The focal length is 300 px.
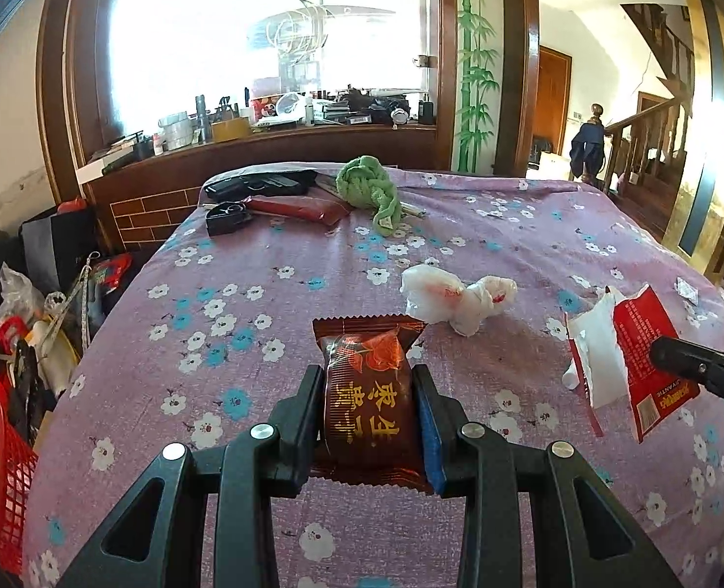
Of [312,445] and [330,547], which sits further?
[330,547]

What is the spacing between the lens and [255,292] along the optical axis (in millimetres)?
273

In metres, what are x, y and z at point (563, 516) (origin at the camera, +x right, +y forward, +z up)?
(0.044, 0.041, -0.048)

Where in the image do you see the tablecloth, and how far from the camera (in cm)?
[252,282], 28.6 cm

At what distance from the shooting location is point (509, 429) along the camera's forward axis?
15.9 cm

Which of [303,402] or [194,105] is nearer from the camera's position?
[303,402]

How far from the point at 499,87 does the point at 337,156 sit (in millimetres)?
586

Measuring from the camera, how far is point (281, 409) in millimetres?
91

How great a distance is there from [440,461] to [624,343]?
0.402 ft

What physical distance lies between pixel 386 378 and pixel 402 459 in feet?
0.095

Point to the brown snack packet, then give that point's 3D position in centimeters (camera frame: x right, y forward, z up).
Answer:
(366, 395), at (0.2, 9.7, -3.4)

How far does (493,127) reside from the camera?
0.806 m

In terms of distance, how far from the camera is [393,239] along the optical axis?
13.89 inches

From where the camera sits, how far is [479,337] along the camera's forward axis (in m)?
0.225

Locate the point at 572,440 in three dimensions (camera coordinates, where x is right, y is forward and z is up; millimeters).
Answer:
(137, 144, -95)

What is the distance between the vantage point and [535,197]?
49.9 centimetres

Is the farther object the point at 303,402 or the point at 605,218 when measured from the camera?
the point at 605,218

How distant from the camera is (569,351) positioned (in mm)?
206

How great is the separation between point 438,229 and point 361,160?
148 mm
